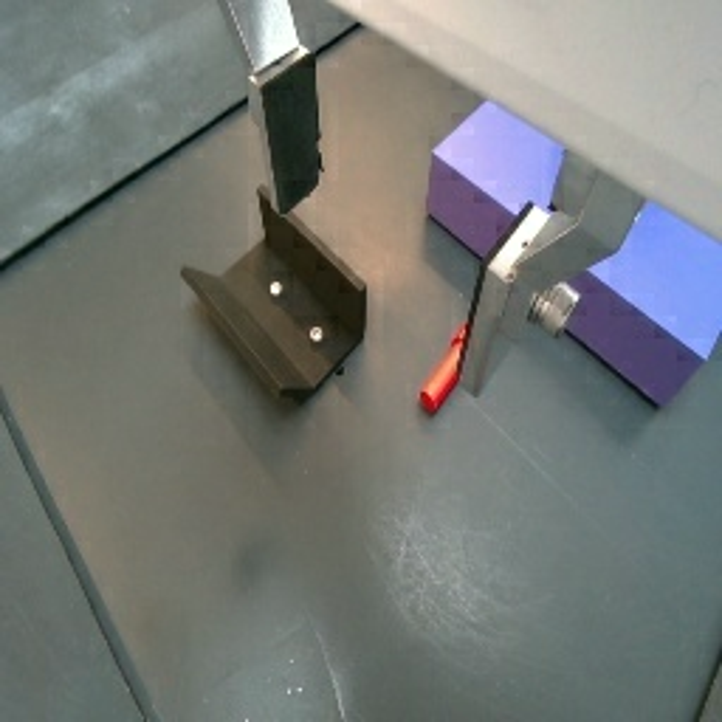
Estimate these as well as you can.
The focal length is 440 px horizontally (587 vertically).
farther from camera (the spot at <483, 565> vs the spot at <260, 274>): spot at <260, 274>
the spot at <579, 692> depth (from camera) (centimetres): 25.0
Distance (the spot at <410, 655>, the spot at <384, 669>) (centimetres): 1.6
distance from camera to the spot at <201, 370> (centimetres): 34.4
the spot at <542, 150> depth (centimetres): 37.2
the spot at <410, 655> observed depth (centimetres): 25.9
